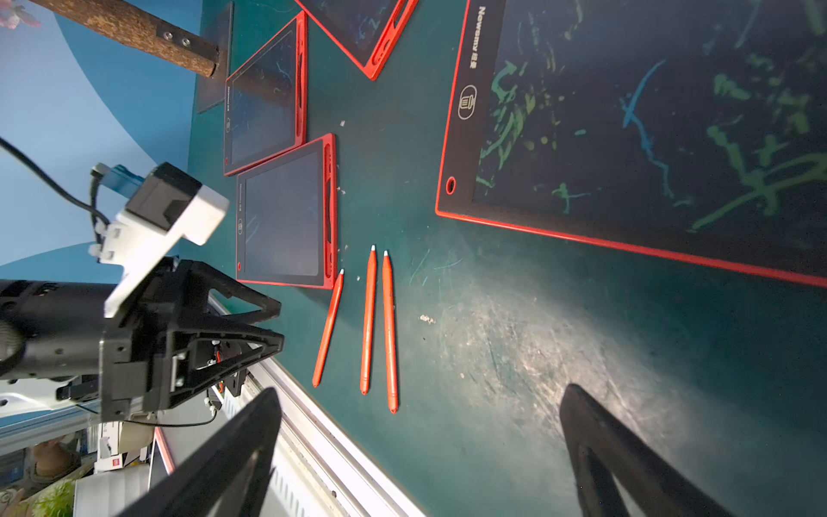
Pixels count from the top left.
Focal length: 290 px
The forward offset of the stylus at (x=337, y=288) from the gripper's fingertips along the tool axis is 16.5cm.
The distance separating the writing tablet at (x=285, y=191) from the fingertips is 30.6cm.
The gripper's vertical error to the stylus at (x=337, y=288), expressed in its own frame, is 7.1cm down.
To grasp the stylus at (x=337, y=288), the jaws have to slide left.
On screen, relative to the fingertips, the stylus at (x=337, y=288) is higher.
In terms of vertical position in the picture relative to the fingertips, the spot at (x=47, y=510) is further down.
